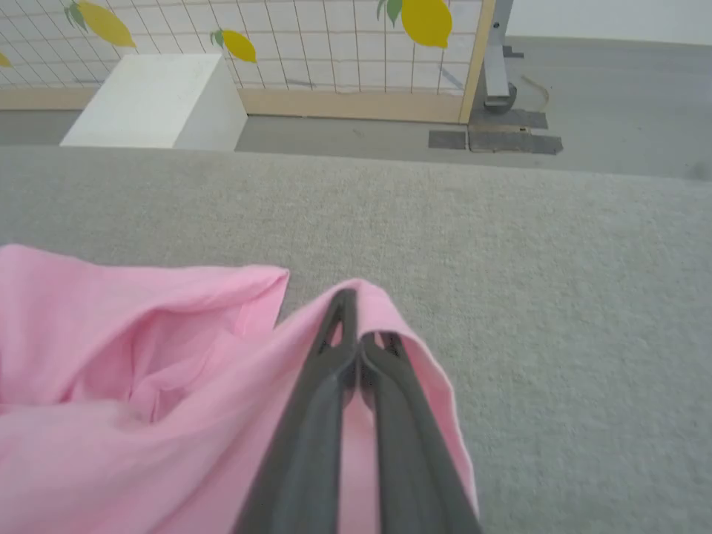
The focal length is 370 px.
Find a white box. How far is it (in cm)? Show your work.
Pixel: (157, 100)
Opposite edges: (92, 98), (242, 103)
Size in the image = √((242 - 92)² + (103 - 98)²) = 150 px
True size ≈ 27.7 cm
Depth = focal length × true size / size in the image = 370 × 27.7 / 150 = 68.3 cm
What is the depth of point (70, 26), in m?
0.693
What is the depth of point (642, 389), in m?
0.153
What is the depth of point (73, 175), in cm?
26.2
